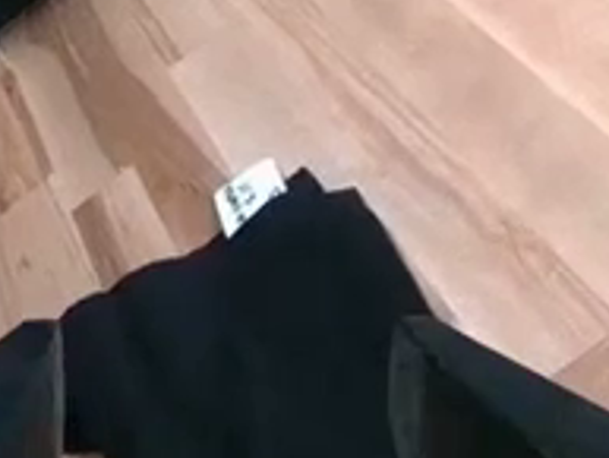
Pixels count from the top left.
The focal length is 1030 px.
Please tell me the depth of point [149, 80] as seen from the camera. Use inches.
23.8
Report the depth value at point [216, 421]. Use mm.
427
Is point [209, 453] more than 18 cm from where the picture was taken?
yes
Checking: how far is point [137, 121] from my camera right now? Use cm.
59.1
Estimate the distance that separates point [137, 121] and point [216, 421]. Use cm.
22.5
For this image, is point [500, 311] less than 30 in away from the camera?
yes
